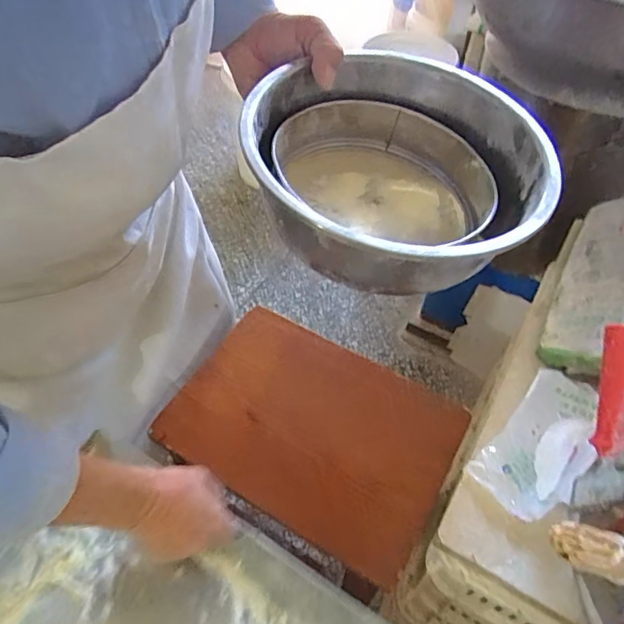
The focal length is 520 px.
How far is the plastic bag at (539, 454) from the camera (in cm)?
53.5
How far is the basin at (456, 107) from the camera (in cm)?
39.4
